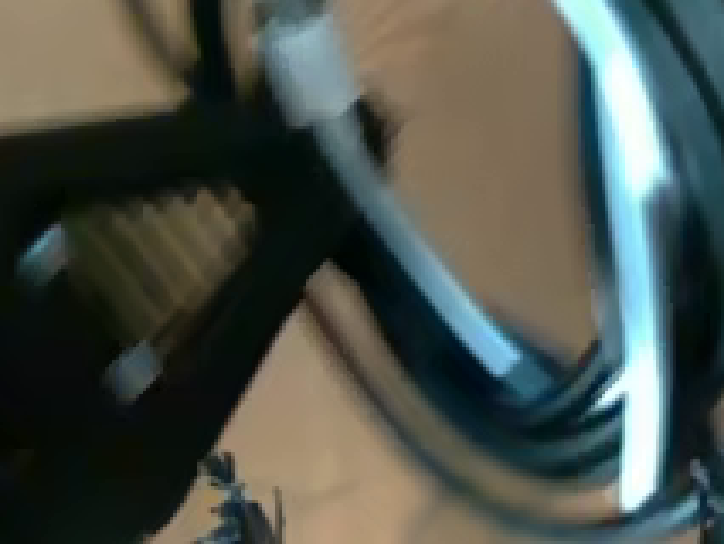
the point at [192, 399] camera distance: 0.168m
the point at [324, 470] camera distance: 0.648m
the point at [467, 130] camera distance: 0.419m
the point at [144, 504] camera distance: 0.160m
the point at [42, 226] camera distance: 0.164m
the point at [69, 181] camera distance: 0.166m
